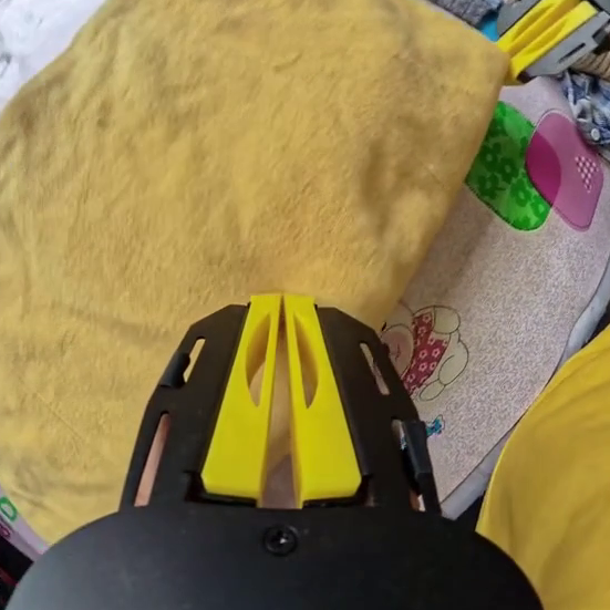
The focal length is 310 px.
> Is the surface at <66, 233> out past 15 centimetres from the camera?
Yes
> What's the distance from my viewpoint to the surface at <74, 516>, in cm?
21.9 centimetres
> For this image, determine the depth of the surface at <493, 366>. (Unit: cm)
32.8 centimetres
